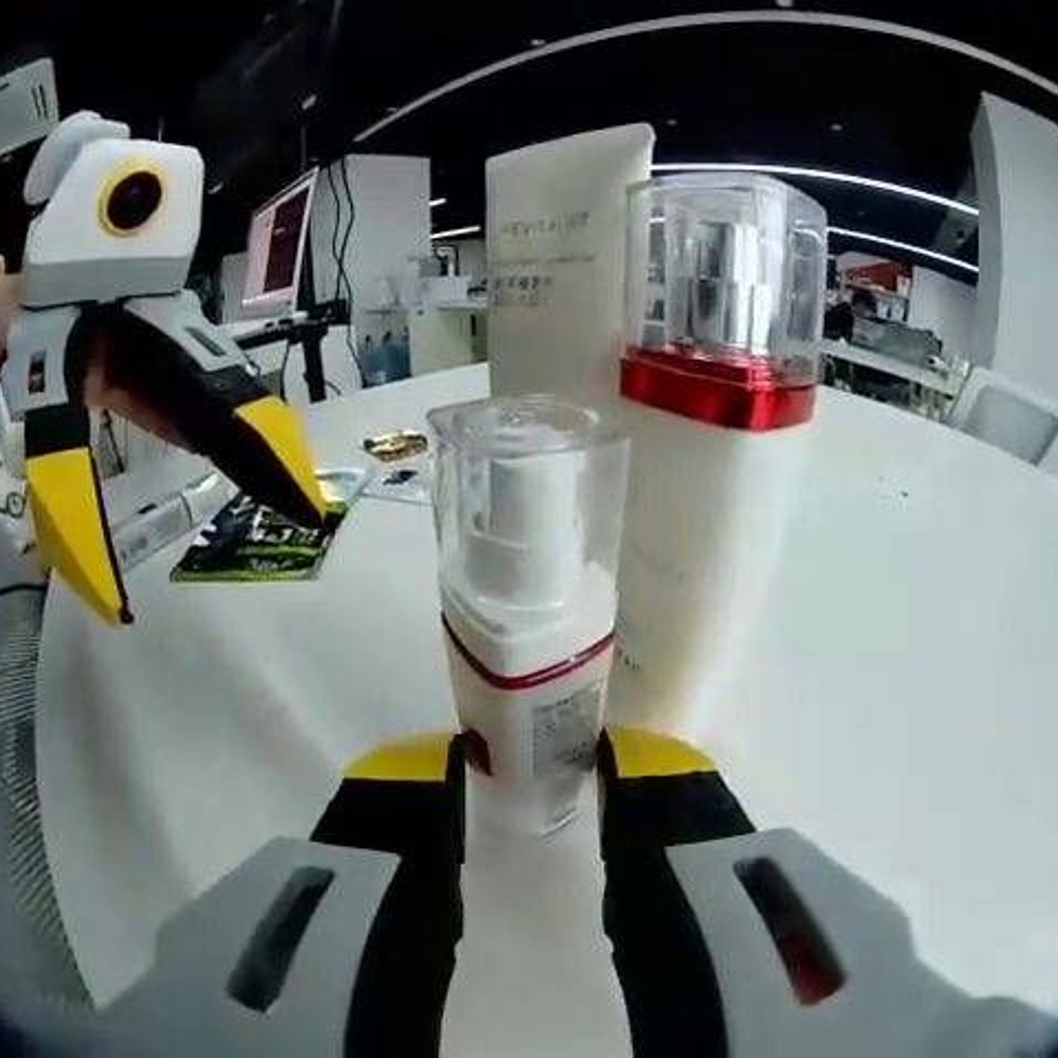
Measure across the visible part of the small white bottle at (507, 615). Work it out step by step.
Physical span ≈ 2.9 cm
Opposite edges: (444, 620), (613, 609)
Span in pixels = √((613 - 444)² + (620 - 609)²) = 169 px
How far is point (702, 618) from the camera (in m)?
0.098
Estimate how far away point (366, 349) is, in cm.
366.3
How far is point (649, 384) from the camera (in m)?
0.090
